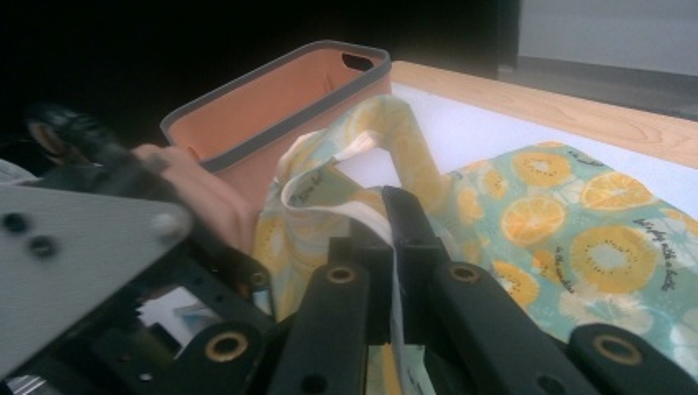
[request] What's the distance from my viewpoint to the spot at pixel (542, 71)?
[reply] 169.6 cm
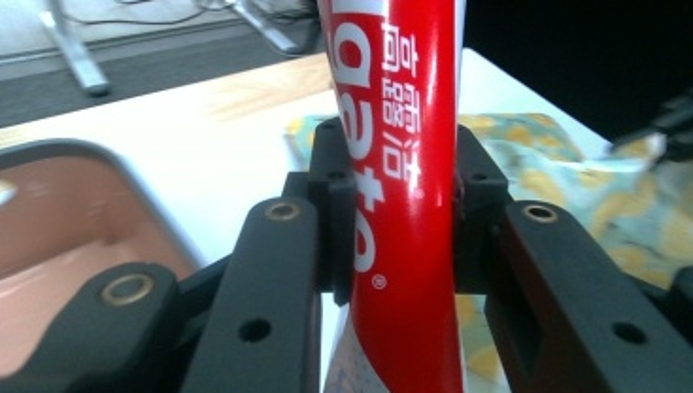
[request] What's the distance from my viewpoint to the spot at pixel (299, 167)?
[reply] 39.3 cm
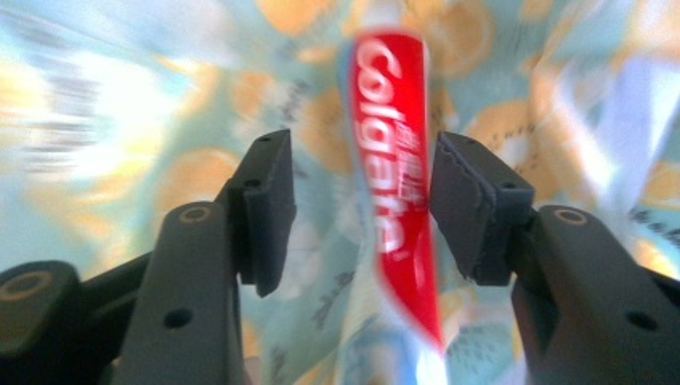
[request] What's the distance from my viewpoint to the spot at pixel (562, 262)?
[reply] 6.3 cm
